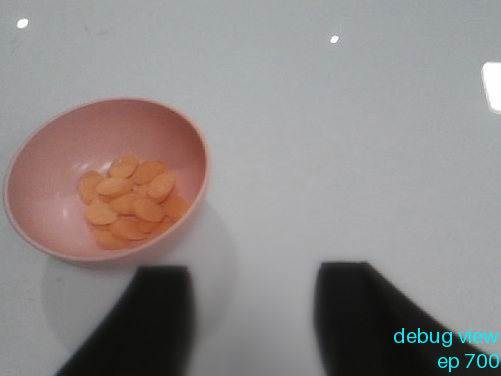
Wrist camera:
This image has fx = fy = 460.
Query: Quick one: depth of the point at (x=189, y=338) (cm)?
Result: Approx. 10.2 cm
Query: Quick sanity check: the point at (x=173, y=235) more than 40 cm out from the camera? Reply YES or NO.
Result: NO
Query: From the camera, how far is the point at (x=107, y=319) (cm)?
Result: Approx. 9.2 cm
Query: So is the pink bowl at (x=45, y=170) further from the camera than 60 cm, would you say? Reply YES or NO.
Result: NO
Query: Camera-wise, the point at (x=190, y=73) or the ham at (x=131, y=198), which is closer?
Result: The ham at (x=131, y=198)
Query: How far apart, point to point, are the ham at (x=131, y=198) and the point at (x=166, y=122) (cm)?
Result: Approx. 6.2 cm
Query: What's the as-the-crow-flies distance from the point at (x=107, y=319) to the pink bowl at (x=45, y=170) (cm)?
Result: Approx. 26.6 cm
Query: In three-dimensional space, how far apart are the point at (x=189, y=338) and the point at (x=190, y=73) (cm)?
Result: Approx. 36.7 cm
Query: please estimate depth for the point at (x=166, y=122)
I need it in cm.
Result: Approx. 34.2 cm
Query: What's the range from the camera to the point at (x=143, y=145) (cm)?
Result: Approx. 35.8 cm
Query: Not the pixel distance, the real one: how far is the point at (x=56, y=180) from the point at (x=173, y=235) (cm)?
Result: Approx. 11.5 cm
